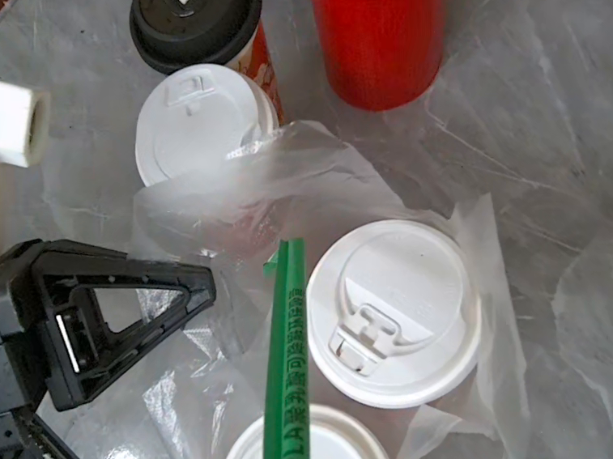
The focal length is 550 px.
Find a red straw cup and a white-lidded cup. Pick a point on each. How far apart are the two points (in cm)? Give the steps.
Red straw cup: pixel (376, 7), depth ≈ 37.8 cm
White-lidded cup: pixel (392, 291), depth ≈ 27.2 cm
Offset in the image plane ≈ 18.3 cm
Depth offset = 37.8 - 27.2 = 10.6 cm
Total distance = sqrt(offset in the image plane^2 + depth offset^2) = sqrt(18.3^2 + 10.6^2) = 21.1 cm
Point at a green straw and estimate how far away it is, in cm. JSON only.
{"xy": [289, 307], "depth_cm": 13.7}
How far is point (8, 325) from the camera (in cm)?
21.5
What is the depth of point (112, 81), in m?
0.571
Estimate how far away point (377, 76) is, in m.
0.451
